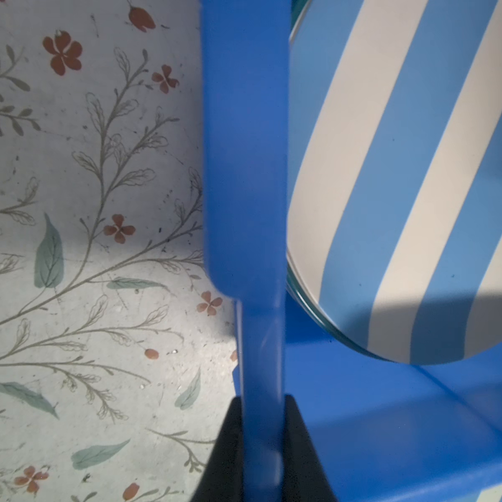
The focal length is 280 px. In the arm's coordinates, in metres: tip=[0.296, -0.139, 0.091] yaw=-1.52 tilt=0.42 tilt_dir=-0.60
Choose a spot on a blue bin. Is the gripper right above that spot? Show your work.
Blue bin: pixel (421, 433)
Spot straight below the gripper: (258, 414)
Error right in the picture: about 0.069 m
Error up in the picture: about -0.022 m
Picture right, in the arm's axes = (cos(yaw), sin(yaw)) = (cos(-1.52), sin(-1.52)) = (0.051, -0.999)
Picture up, in the arm's axes = (-sin(yaw), cos(yaw)) = (0.999, 0.051)
Move = error right * picture right + error up * picture up = 0.069 * (0.051, -0.999) + (-0.022) * (0.999, 0.051) = (-0.018, -0.070) m
Goal = tip + move = (0.296, -0.139) + (-0.018, -0.070) = (0.278, -0.209) m
Length of the move = sqrt((-0.018)^2 + (-0.070)^2) = 0.072 m
Lined up (within 0.02 m)? 0.072 >= 0.02, so no
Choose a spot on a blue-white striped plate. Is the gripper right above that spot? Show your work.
Blue-white striped plate: pixel (437, 91)
Spot straight below the gripper: (258, 414)
Error right in the picture: about 0.095 m
Error up in the picture: about 0.114 m
Picture right, in the arm's axes = (cos(yaw), sin(yaw)) = (cos(-1.52), sin(-1.52)) = (0.051, -0.999)
Picture up, in the arm's axes = (-sin(yaw), cos(yaw)) = (0.999, 0.051)
Move = error right * picture right + error up * picture up = 0.095 * (0.051, -0.999) + 0.114 * (0.999, 0.051) = (0.119, -0.089) m
Goal = tip + move = (0.296, -0.139) + (0.119, -0.089) = (0.415, -0.228) m
Length of the move = sqrt(0.119^2 + (-0.089)^2) = 0.149 m
Lined up (within 0.02 m)? 0.149 >= 0.02, so no
